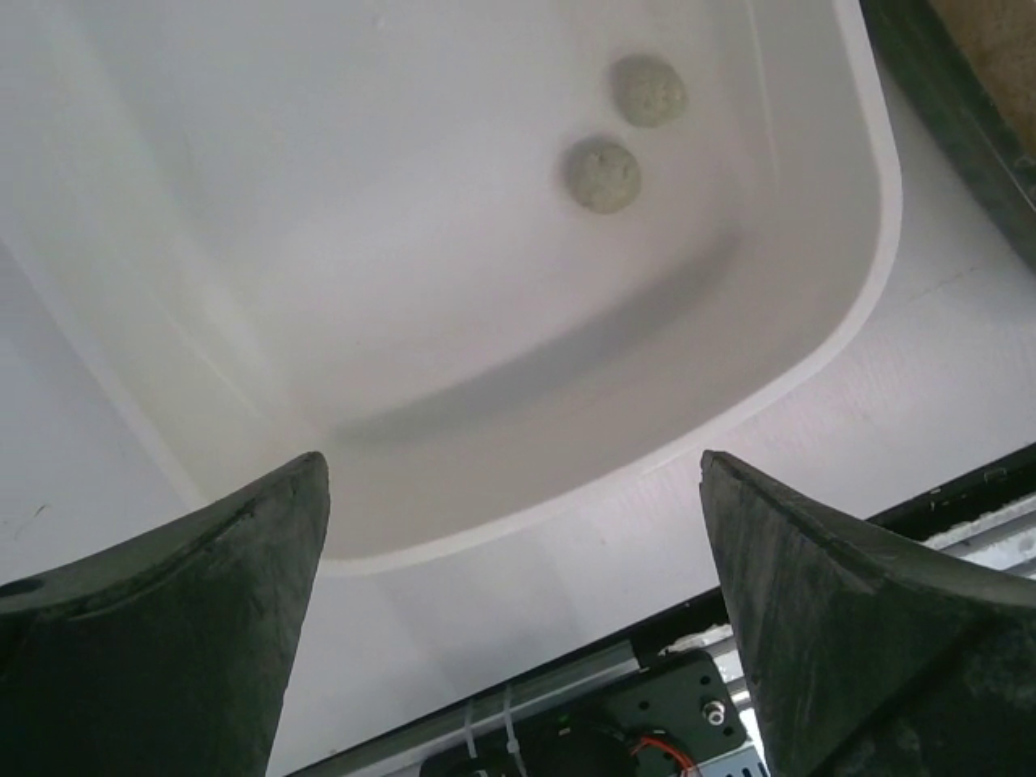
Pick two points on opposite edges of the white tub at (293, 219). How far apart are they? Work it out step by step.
Actual size ≈ 33.7 cm
Opposite edges: (36, 284), (881, 284)
Apparent size = 881 - 36 = 845 px
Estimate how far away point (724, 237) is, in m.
0.331
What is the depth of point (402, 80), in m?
0.315
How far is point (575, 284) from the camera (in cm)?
33.7
